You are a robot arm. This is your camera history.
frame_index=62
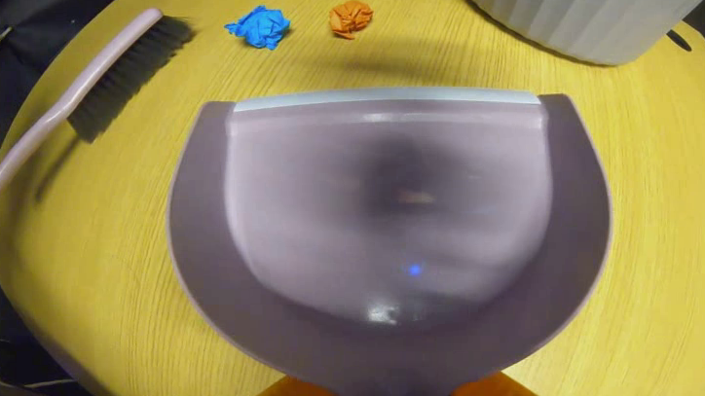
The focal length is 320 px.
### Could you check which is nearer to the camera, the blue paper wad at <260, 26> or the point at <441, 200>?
The point at <441, 200>

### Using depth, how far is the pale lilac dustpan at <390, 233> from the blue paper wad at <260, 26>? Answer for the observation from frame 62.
17.6 centimetres

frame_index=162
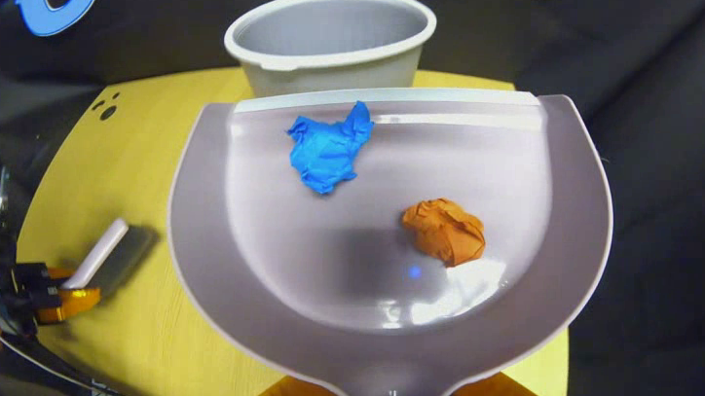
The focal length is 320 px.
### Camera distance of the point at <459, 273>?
14.1 centimetres

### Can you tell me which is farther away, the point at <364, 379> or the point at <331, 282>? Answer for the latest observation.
The point at <331, 282>

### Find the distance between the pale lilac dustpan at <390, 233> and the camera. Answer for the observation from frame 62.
14.7 centimetres

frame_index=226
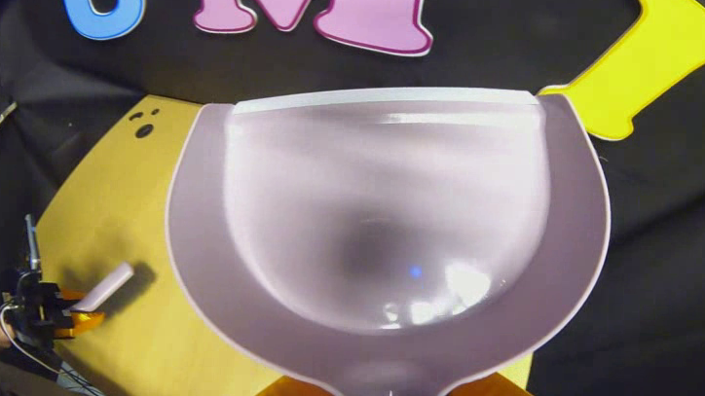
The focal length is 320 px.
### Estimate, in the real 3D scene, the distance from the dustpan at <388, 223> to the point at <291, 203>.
5.3 centimetres

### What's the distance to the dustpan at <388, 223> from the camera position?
15.5 centimetres

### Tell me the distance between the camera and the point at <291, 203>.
16.5 centimetres

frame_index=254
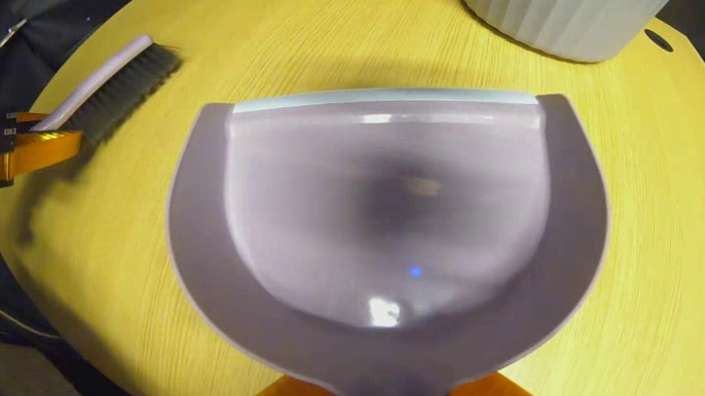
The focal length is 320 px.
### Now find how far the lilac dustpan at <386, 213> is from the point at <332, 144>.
5.1 centimetres

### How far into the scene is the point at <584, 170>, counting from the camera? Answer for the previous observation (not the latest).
12.3 centimetres

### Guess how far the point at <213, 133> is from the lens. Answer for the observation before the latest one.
16.3 centimetres

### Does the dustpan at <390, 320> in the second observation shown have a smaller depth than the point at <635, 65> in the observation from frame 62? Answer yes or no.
Yes

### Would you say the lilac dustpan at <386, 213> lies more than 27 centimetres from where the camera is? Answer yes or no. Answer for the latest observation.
No

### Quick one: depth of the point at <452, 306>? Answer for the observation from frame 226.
13.5 centimetres

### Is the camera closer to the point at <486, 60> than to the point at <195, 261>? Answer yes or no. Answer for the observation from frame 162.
No

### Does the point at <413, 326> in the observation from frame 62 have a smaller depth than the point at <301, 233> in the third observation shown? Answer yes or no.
Yes

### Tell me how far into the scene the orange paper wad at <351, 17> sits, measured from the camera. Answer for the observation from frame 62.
17.3 centimetres

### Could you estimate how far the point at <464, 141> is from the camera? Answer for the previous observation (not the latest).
15.4 centimetres

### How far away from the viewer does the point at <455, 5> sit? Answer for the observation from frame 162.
42.8 centimetres

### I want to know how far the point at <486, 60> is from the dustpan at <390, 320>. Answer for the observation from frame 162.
63.1 centimetres

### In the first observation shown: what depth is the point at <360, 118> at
15.9 centimetres

